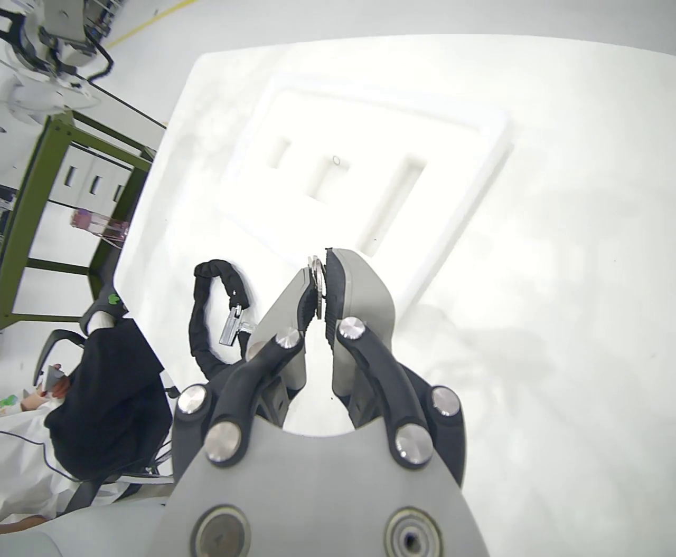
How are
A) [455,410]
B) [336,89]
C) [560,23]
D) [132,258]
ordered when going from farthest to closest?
[560,23], [132,258], [336,89], [455,410]

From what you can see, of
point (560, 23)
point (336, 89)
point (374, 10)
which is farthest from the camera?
point (374, 10)

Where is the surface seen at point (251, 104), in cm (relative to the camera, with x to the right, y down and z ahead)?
(-12.2, -27.9, 40.9)

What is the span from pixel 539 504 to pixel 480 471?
0.150 ft

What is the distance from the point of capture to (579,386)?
0.168 meters

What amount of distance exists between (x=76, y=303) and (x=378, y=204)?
3455 mm

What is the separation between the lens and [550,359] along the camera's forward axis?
0.179 meters

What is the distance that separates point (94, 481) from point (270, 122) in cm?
84.9

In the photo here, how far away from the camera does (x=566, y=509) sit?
6.28 inches

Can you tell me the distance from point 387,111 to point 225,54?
0.463m

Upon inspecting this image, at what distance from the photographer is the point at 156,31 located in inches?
116.07

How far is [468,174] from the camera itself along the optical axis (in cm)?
19.2

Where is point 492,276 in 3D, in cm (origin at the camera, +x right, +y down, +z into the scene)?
(14.2, 0.4, 20.7)

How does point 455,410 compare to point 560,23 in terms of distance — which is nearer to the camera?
point 455,410

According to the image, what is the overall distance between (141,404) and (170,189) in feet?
1.682

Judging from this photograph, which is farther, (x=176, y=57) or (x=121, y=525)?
(x=176, y=57)

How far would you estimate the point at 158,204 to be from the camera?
0.551 meters

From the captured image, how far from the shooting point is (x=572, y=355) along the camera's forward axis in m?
0.172

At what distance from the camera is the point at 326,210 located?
26.6cm

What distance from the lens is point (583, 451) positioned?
0.160 m

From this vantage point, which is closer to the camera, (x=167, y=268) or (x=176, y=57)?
(x=167, y=268)

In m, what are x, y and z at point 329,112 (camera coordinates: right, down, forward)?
(0.005, -0.179, 0.275)

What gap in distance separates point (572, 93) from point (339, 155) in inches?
8.31
